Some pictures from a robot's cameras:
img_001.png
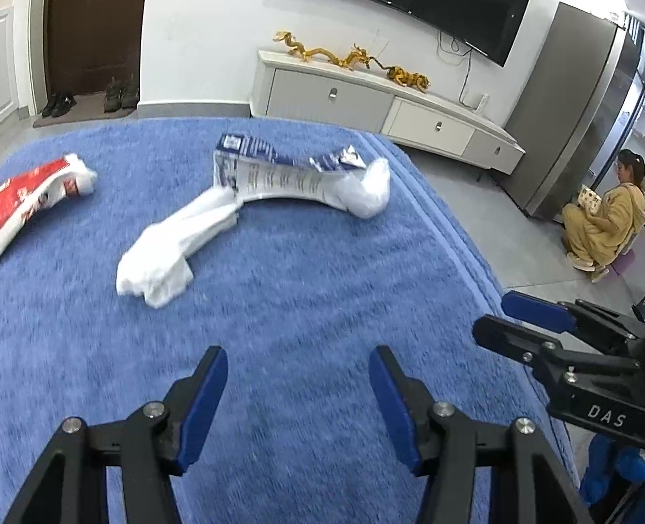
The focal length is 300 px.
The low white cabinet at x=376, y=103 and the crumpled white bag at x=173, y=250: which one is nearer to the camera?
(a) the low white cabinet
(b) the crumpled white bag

(b) the crumpled white bag

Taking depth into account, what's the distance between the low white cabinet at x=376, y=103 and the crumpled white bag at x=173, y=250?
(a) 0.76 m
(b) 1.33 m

(b) 1.33 m

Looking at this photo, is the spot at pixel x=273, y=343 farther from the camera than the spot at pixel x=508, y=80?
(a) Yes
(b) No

(b) No

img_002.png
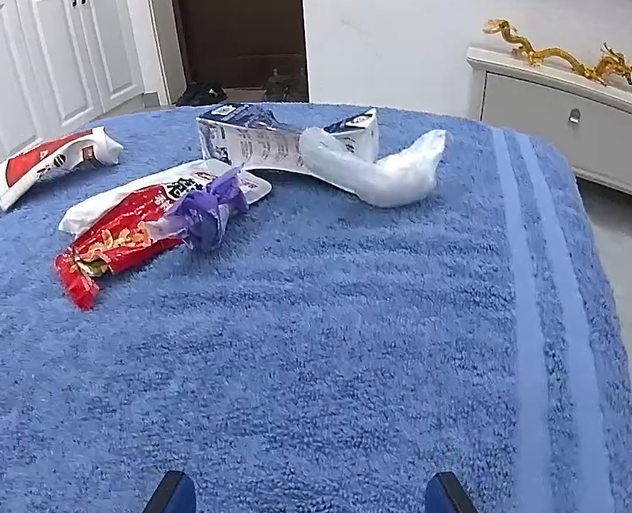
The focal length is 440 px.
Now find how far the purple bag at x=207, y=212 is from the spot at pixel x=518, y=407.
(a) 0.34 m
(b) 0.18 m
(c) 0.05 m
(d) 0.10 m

(b) 0.18 m

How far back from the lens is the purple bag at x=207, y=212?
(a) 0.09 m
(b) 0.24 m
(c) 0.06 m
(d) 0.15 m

(b) 0.24 m

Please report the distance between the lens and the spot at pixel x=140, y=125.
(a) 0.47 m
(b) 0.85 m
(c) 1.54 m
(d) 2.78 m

(a) 0.47 m

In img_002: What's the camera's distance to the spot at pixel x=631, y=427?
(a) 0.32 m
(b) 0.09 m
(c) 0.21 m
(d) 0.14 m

(d) 0.14 m

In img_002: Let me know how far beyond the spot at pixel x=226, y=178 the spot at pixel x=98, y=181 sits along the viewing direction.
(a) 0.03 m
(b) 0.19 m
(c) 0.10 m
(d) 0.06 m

(c) 0.10 m

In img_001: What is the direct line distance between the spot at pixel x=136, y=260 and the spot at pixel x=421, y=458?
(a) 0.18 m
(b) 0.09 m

(a) 0.18 m

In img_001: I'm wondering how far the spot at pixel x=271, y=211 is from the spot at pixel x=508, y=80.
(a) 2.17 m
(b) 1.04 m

(a) 2.17 m

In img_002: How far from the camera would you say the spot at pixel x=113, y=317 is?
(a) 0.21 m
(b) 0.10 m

(a) 0.21 m

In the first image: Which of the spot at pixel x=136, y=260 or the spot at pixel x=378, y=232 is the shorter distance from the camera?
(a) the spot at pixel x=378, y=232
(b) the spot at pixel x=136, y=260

(b) the spot at pixel x=136, y=260

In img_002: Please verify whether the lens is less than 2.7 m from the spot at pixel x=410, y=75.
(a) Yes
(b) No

(a) Yes

